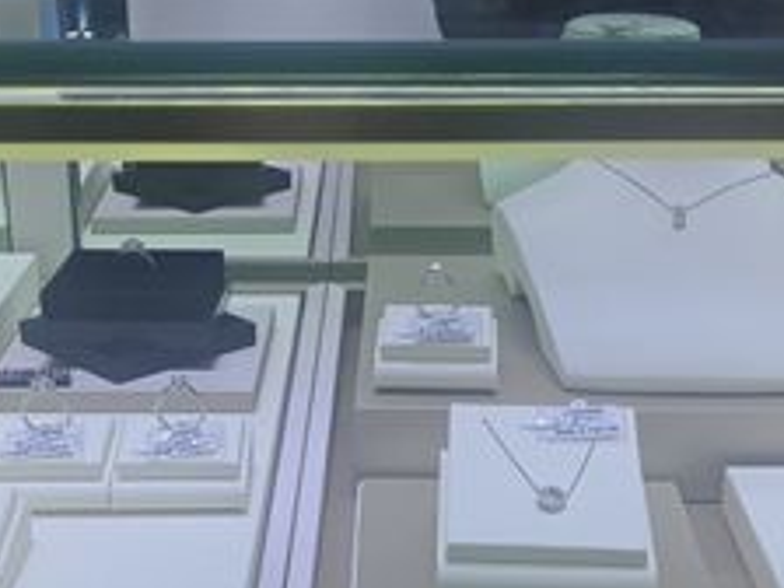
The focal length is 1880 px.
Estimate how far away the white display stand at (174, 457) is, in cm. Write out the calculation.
Edges: (112, 463), (252, 463)
Real span ~ 5.5 cm
Span in pixels = 252 - 112 = 140 px
Distance from the camera = focal length * real span / span in pixels = 1880 * 5.5 / 140 = 73.9 cm
